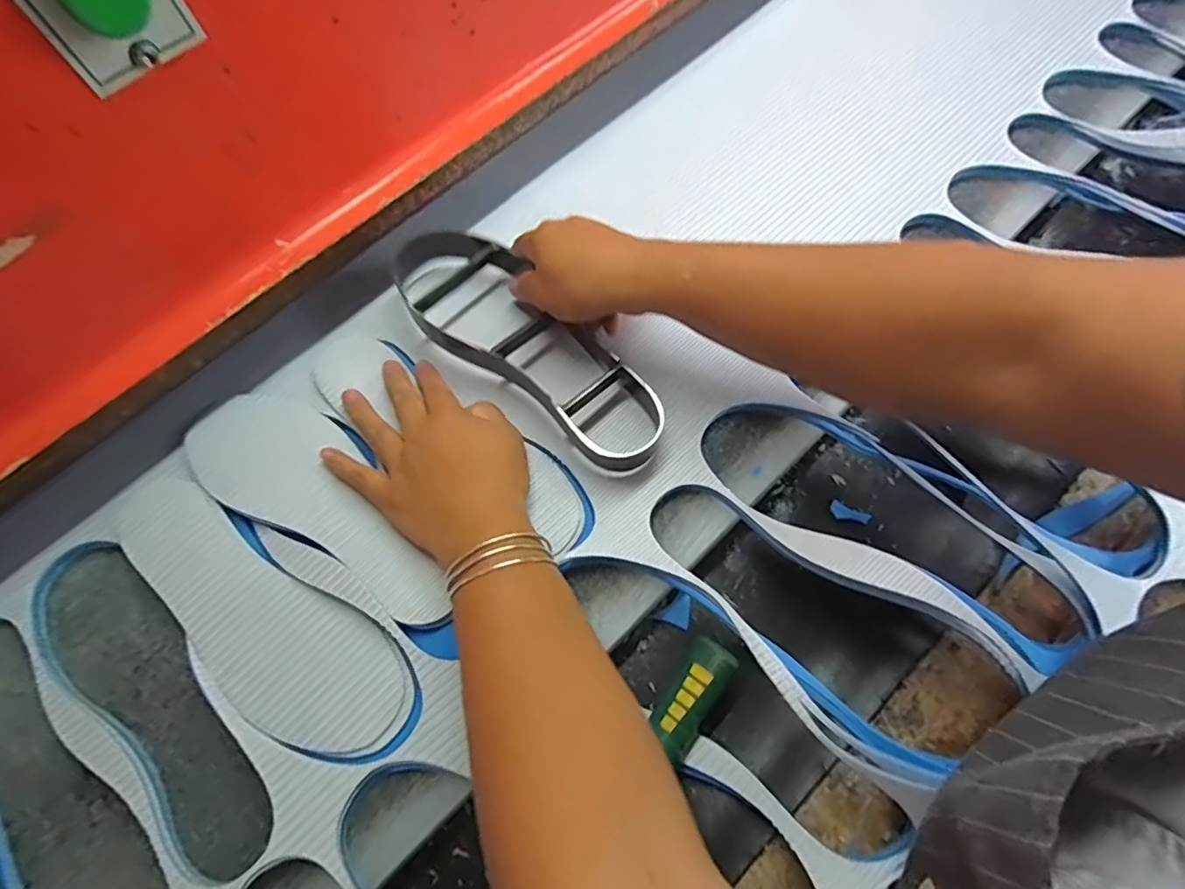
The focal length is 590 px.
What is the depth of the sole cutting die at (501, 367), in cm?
43.3
